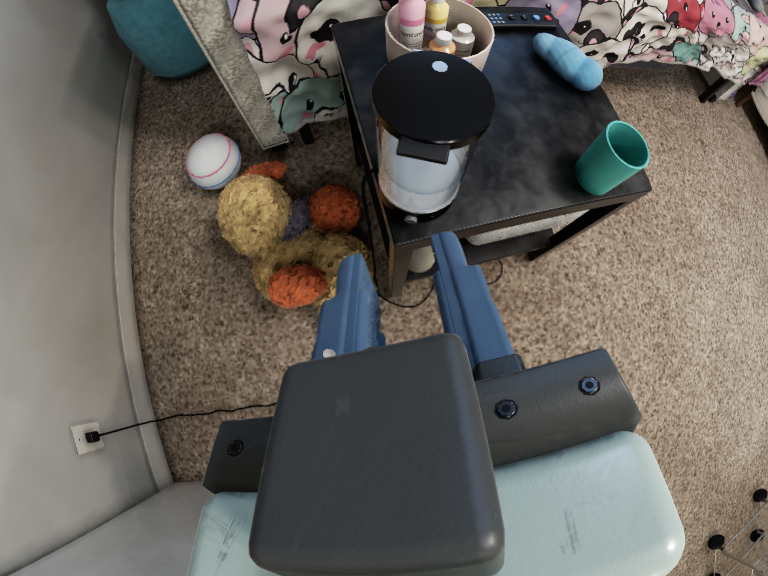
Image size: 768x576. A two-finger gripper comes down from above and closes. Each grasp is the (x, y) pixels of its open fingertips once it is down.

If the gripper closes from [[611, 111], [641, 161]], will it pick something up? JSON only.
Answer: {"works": false, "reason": "slips"}

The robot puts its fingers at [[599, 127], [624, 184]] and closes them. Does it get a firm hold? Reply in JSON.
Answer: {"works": true}

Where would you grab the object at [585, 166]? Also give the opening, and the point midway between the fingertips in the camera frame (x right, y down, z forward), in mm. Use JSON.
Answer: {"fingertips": [[594, 129], [637, 180]], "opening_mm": 90, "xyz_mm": [311, -178, 387]}

